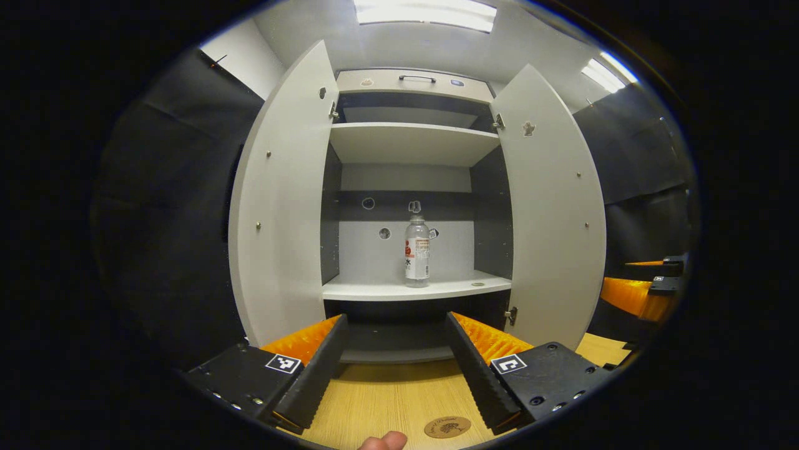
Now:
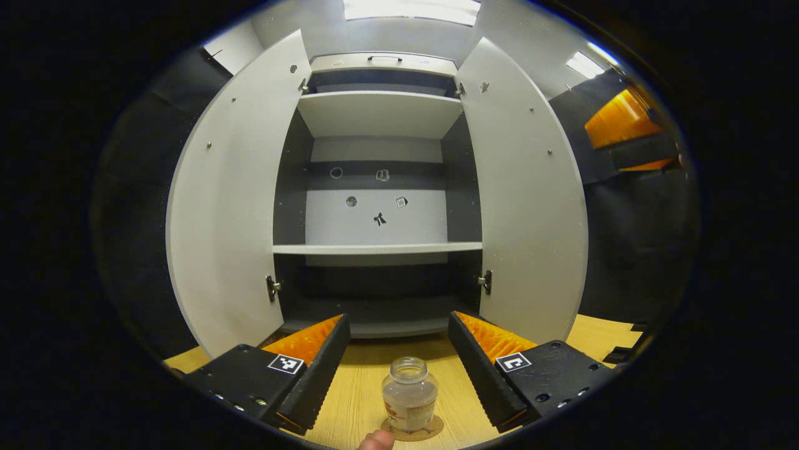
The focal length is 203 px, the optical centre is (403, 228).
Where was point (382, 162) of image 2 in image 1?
[413, 193]
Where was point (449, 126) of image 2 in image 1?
[481, 156]
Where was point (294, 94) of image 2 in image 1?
[326, 122]
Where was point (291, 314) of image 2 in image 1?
hidden
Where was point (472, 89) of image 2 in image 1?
[512, 125]
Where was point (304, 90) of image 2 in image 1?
[335, 117]
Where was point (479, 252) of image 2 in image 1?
[508, 292]
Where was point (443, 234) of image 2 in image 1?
[471, 266]
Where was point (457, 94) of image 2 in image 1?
[494, 126]
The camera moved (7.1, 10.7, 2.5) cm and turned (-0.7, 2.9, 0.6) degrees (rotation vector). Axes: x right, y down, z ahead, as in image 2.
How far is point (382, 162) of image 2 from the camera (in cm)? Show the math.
Same point in image 1: (413, 193)
Lens distortion: too large to triangulate
Depth: about 64.6 cm
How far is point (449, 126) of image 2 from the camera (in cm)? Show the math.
Same point in image 1: (481, 156)
Lens distortion: too large to triangulate
Depth: about 58.1 cm
